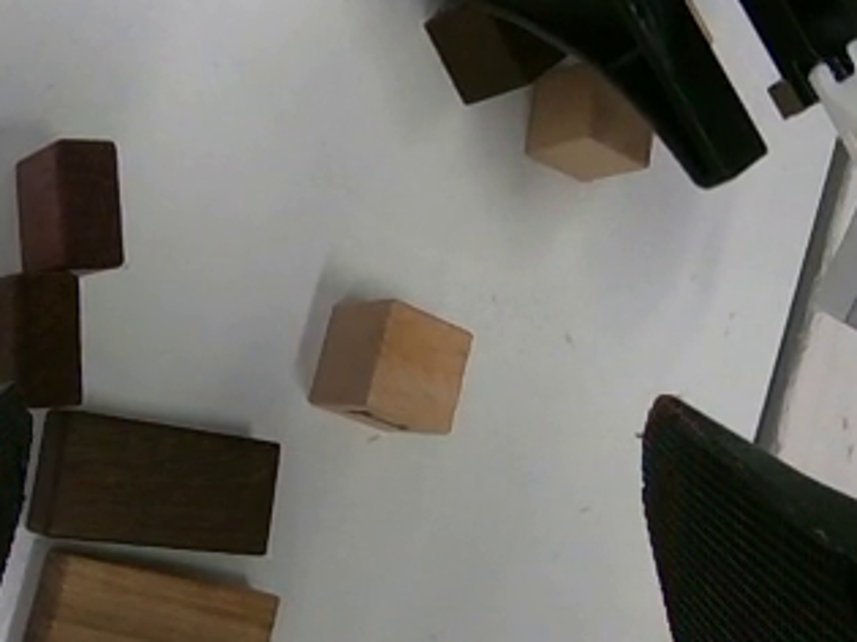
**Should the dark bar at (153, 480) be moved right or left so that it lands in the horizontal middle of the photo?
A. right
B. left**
A

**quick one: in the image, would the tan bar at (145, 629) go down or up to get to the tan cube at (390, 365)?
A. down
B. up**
B

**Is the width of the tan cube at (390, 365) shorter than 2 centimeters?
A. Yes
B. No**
B

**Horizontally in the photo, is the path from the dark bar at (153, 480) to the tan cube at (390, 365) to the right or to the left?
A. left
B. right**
B

